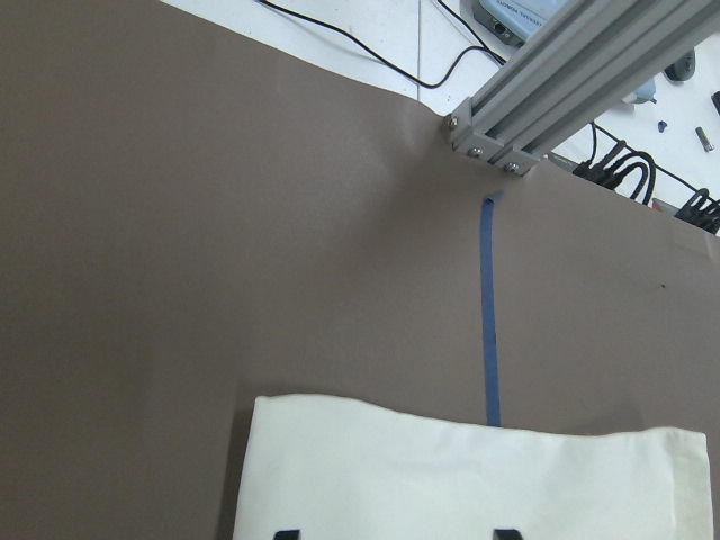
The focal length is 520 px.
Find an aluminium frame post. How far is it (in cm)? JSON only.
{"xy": [561, 78], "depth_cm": 30.7}
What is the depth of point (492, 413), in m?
0.31
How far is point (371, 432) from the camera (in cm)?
26.9
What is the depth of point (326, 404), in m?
0.26
